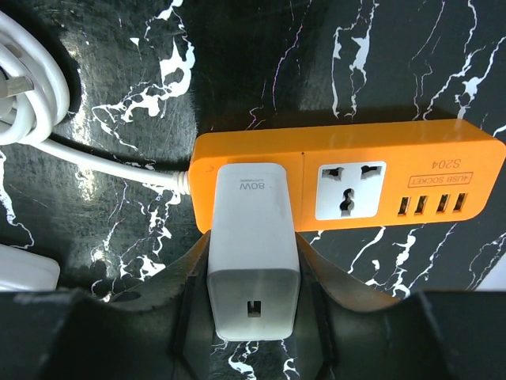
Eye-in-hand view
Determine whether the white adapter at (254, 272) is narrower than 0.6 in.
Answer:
No.
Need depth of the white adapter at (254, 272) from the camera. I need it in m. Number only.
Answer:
0.102
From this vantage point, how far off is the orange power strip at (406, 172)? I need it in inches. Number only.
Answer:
6.0
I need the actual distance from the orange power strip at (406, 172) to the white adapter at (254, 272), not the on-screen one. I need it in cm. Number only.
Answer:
9.8
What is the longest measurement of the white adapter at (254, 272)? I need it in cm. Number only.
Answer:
7.2
